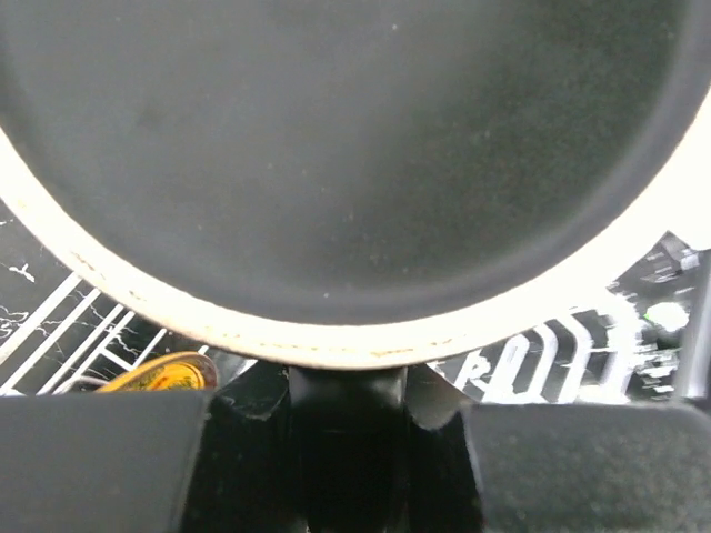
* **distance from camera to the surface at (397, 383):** 7.7cm
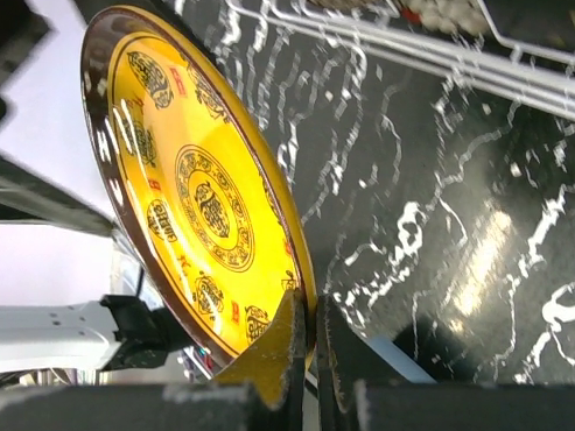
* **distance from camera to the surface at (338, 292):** 44.6cm
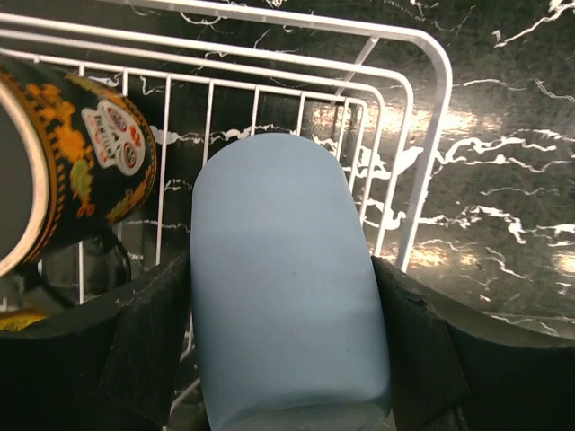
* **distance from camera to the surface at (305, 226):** 11.5cm
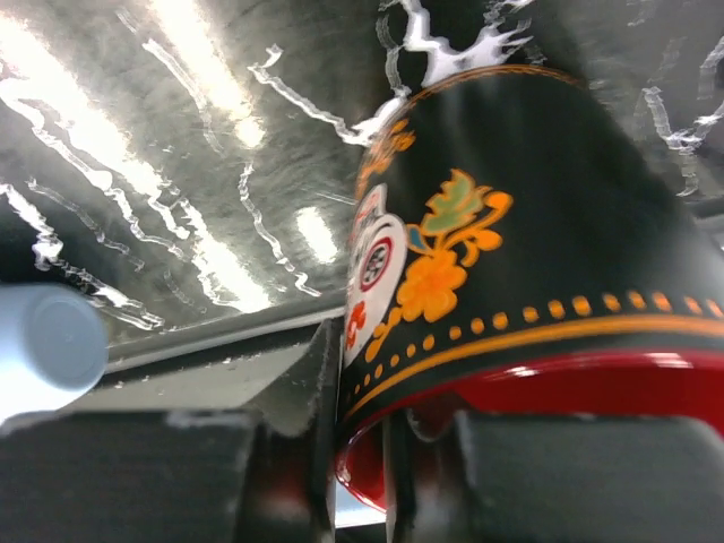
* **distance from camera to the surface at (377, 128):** 16.2cm
